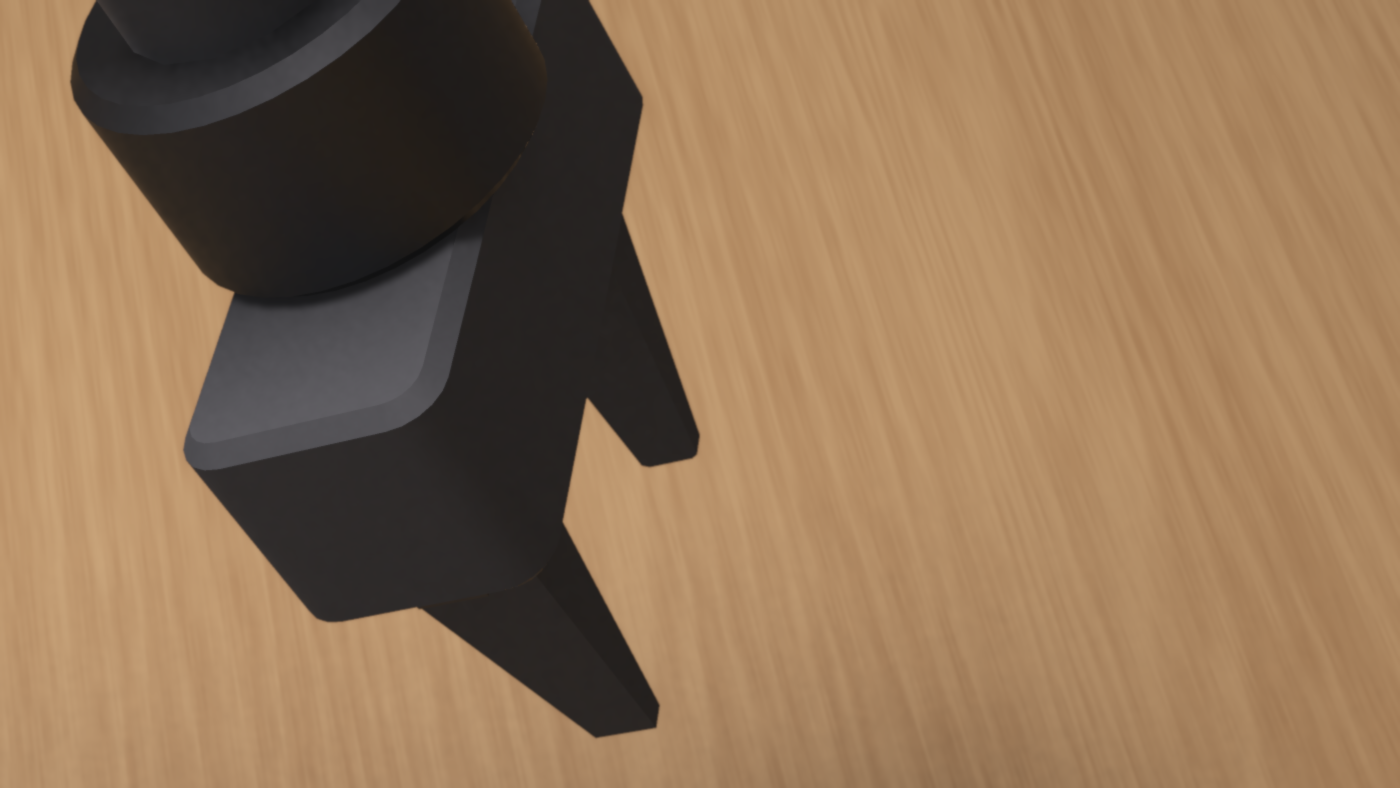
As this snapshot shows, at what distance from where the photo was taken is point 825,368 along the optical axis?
79.3 cm

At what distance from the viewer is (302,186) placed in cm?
37.7

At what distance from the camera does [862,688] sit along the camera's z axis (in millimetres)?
735

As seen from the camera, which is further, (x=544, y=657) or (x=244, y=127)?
(x=544, y=657)

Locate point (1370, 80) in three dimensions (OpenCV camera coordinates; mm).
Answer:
(224, -105, 847)

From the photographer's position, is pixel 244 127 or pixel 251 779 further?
pixel 251 779

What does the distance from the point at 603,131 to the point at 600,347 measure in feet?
0.175

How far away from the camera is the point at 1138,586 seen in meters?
0.750

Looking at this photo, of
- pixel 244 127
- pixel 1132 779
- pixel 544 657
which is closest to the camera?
pixel 244 127

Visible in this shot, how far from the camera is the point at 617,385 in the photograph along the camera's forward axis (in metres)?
0.494

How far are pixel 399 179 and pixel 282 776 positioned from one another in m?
0.380

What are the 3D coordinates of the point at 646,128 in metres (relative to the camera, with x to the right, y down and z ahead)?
(-0.018, -0.089, 0.845)

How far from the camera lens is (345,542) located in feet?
1.283

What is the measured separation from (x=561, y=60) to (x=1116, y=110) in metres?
0.438

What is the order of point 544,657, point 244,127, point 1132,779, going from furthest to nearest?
1. point 1132,779
2. point 544,657
3. point 244,127

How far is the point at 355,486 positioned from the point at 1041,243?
0.468m

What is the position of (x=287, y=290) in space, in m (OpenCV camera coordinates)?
(-0.064, -0.016, 0.393)

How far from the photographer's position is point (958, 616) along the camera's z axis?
0.747m

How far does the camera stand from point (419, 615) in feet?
2.466

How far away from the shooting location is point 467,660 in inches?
29.27

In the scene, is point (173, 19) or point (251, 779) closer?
point (173, 19)

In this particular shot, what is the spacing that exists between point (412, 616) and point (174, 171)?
386 mm

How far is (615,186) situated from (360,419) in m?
0.094
